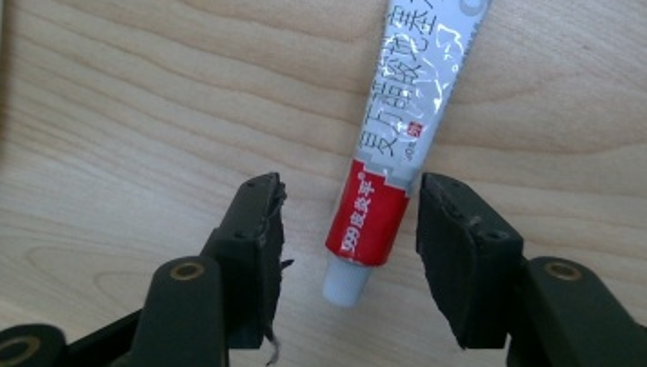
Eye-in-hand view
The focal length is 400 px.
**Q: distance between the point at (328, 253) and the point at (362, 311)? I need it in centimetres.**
approx. 3 centimeters

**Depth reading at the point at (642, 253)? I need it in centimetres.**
approx. 13 centimeters

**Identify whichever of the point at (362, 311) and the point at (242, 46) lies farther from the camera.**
the point at (362, 311)

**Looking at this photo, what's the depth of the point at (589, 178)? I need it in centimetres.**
approx. 12 centimeters

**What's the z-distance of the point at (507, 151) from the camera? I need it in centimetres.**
approx. 12 centimeters

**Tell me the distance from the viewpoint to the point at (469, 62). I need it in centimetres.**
approx. 12 centimeters

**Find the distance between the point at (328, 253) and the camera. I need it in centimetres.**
approx. 14 centimeters

